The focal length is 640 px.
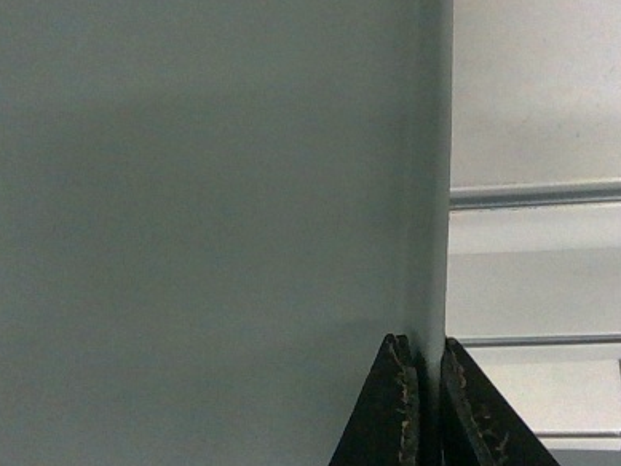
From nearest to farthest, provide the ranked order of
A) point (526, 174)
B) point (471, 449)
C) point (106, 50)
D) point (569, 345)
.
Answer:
point (471, 449) < point (106, 50) < point (526, 174) < point (569, 345)

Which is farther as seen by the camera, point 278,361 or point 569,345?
point 569,345

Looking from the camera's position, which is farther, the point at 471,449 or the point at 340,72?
the point at 340,72

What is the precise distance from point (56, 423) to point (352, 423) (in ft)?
0.235

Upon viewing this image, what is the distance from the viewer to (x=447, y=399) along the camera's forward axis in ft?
0.268

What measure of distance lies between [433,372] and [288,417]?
3.3 cm

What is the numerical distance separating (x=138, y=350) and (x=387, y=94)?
0.069m

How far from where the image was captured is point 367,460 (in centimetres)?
7.2

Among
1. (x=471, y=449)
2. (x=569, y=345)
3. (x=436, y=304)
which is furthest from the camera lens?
(x=569, y=345)

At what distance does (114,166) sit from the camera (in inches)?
5.55

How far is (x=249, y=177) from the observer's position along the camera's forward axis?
12.9cm

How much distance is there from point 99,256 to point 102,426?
3.4cm

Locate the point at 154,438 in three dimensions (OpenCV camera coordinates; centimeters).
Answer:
(-2.8, 3.7, 11.8)

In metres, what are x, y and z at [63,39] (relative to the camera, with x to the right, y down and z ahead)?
(-0.060, -0.048, 0.159)

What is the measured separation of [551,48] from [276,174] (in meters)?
0.191

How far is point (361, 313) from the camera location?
112 millimetres

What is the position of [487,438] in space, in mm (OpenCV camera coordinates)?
(21, 24, 74)

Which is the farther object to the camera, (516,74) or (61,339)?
(516,74)

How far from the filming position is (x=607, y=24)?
26.5cm

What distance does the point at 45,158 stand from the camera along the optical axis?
0.148 meters

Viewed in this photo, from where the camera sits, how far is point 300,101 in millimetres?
132

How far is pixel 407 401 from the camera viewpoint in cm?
8.1
